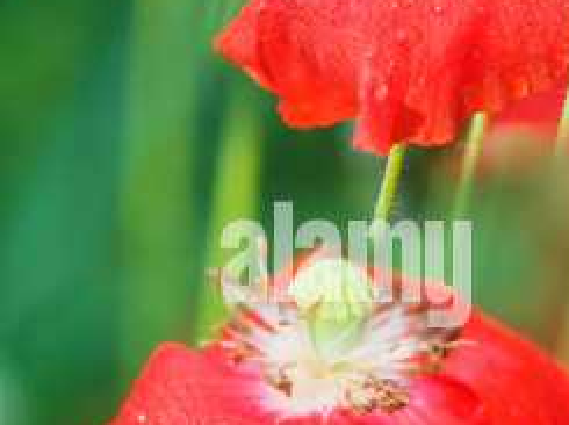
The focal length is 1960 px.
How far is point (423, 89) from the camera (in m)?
0.228
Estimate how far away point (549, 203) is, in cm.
37.0
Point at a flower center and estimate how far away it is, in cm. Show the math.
Pixel: (337, 342)
Endpoints: (221, 335), (456, 347)
Span in pixels = sqrt((456 - 221)^2 + (347 - 335)^2) = 235 px
Real span ≈ 3.2 cm
Distance from the camera = focal length * real span / span in pixels = 1960 * 3.2 / 235 = 26.7 cm
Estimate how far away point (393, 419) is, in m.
0.260
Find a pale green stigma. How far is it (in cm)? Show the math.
Pixel: (333, 305)
Endpoints: (330, 258), (337, 361)
Span in pixels = sqrt((337 - 330)^2 + (361 - 258)^2) = 103 px
Real span ≈ 1.3 cm
Distance from the camera = focal length * real span / span in pixels = 1960 * 1.3 / 103 = 24.7 cm
